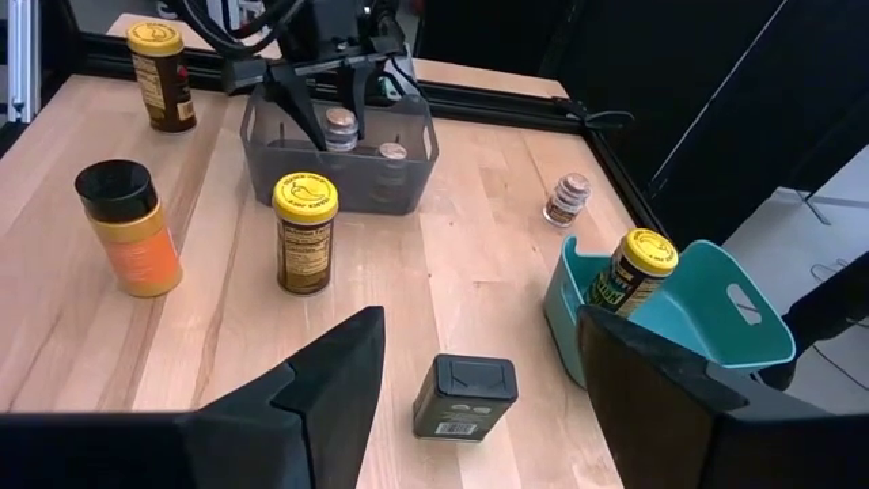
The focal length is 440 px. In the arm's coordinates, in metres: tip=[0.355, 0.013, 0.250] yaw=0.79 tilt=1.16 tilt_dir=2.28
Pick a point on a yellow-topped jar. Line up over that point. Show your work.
Yellow-topped jar: at (306, 192)
Where the gripper would land: below the image
Offset right in the image ~ -0.090 m
Offset up in the image ~ 0.206 m
Image right, in the arm's axes = (cos(yaw), sin(yaw)) = (cos(0.79), sin(0.79)) = (0.704, 0.710)
Image up, in the arm's axes = (-sin(yaw), cos(yaw)) = (-0.710, 0.704)
Move = offset right * image right + offset up * image up = -0.090 * (0.704, 0.710) + 0.206 * (-0.710, 0.704) = (-0.210, 0.081) m
New position = tip + move = (0.355, 0.013) + (-0.210, 0.081) = (0.145, 0.094) m
Length of the move = sqrt((-0.210)**2 + 0.081**2) = 0.225 m
Already lined up (within 0.02 m)? 0.225 >= 0.02, so no
